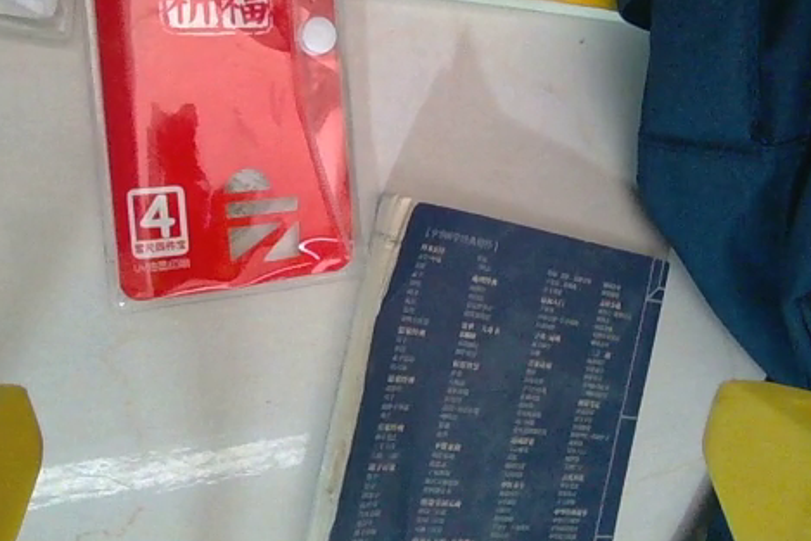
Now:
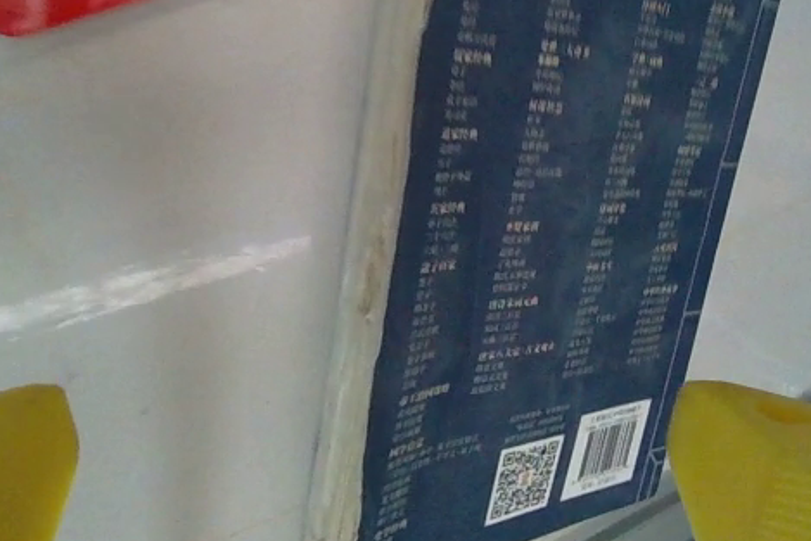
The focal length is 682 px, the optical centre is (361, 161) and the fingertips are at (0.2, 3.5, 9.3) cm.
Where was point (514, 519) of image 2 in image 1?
out of view
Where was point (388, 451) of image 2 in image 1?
out of view
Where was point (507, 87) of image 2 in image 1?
[437, 351]
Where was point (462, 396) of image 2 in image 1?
out of view
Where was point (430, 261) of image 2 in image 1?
[375, 462]
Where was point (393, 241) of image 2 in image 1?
[349, 445]
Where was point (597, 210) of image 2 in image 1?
[509, 441]
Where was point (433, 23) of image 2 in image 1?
[384, 310]
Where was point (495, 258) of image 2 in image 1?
[426, 467]
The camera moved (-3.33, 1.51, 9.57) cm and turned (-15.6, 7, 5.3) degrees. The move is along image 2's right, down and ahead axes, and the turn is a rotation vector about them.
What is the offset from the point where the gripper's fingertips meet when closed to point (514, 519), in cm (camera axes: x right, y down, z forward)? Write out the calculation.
Match in image 1: out of view, so can't triangulate
Estimated depth ≈ 19.4 cm
Right of the camera = (x - centre x) × depth / focal length = (514 - 361) × 19.4 / 682 = 4.4 cm
Down from the camera = (y - centre y) × depth / focal length = (519 - 161) × 19.4 / 682 = 10.2 cm
Offset = (right, down, depth) - fingertips = (4.4, 10.2, 19.4) - (0.2, 3.5, 9.3) = (4.2, 6.7, 10.1) cm
Between the fingers? no
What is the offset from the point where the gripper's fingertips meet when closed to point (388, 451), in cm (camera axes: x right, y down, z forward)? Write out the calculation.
Match in image 1: out of view, so can't triangulate
Estimated depth ≈ 16.2 cm
Right of the camera = (x - centre x) × depth / focal length = (388 - 361) × 16.2 / 682 = 0.6 cm
Down from the camera = (y - centre y) × depth / focal length = (451 - 161) × 16.2 / 682 = 6.9 cm
Offset = (right, down, depth) - fingertips = (0.6, 6.9, 16.2) - (0.2, 3.5, 9.3) = (0.4, 3.4, 6.9) cm
Between the fingers? no
